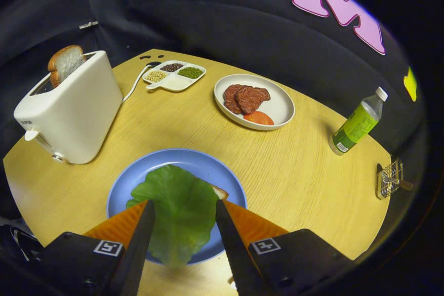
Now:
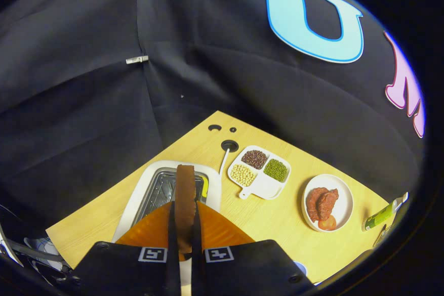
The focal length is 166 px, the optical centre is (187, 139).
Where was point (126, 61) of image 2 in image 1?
[80, 27]
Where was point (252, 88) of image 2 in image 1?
[175, 24]
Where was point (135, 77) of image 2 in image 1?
[88, 38]
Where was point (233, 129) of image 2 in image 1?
[161, 56]
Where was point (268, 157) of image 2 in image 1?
[184, 65]
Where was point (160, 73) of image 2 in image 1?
[108, 32]
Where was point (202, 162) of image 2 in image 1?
[127, 77]
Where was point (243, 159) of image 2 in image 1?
[160, 68]
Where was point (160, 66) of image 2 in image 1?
[107, 27]
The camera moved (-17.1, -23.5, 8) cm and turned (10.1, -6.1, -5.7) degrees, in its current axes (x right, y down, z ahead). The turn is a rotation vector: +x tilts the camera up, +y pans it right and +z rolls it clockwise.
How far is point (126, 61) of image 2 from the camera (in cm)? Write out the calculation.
Same point in image 1: (80, 27)
Lens distortion: too large to triangulate
Depth ~ 63.2 cm
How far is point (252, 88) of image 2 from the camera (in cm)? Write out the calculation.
Same point in image 1: (175, 24)
Lens distortion: too large to triangulate
Depth ~ 53.3 cm
